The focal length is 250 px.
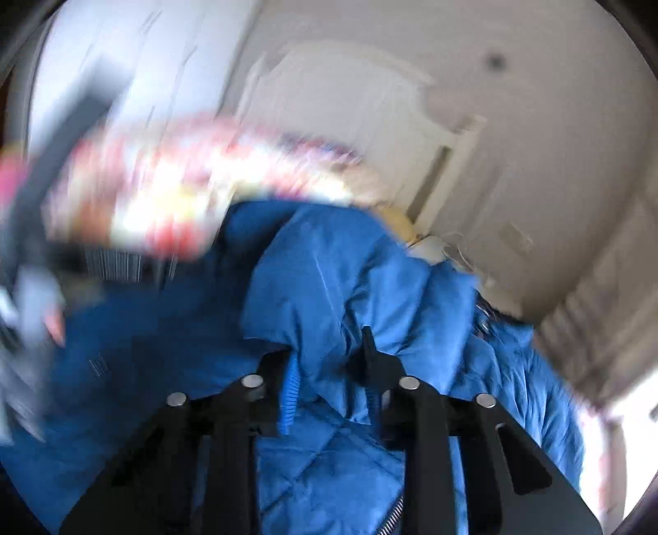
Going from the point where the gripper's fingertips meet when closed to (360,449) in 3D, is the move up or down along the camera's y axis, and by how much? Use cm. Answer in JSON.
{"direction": "down", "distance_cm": 7.5}

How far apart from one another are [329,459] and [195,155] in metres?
0.40

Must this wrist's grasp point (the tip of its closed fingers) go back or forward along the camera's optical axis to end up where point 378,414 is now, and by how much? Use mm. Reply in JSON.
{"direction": "back", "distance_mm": 62}

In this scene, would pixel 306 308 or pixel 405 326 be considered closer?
pixel 306 308

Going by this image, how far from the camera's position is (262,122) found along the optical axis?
4.446 feet

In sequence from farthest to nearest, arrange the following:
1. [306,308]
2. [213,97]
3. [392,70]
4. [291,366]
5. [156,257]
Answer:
[213,97] → [392,70] → [156,257] → [306,308] → [291,366]

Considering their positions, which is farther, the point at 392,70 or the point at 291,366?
the point at 392,70

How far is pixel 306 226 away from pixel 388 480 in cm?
17.0

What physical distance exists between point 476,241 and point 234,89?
72.32 inches

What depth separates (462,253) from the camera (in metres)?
0.98

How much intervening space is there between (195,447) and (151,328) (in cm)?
11.2

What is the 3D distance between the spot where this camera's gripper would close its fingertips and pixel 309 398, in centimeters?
4.8

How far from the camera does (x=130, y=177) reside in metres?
0.23

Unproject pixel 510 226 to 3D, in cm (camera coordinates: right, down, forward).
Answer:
(72.7, -18.3, 82.9)

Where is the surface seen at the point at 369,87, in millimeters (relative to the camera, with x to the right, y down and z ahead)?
(180, -860, 944)

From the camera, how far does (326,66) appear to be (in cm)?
100.4

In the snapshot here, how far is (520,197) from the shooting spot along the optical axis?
2.524 feet

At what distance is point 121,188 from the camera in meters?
0.21

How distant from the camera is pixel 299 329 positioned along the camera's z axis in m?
0.12

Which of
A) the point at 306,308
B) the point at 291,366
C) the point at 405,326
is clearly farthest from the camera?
the point at 405,326

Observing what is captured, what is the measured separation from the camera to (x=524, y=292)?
2.797 feet

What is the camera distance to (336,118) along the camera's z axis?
1091mm

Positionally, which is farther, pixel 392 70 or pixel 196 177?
pixel 392 70

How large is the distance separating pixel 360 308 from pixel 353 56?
133.4 cm

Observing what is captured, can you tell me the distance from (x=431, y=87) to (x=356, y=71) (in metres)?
0.38

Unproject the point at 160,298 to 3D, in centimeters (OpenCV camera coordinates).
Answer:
(-12.6, 1.9, 15.6)

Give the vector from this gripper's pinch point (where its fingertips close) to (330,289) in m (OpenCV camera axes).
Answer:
(-0.001, -0.027, 0.006)
